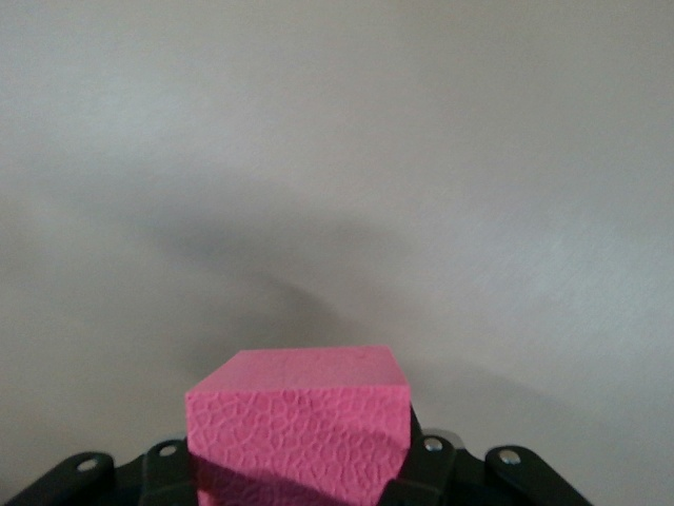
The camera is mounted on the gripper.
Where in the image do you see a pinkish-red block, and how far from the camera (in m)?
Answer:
(300, 423), 0.112 m
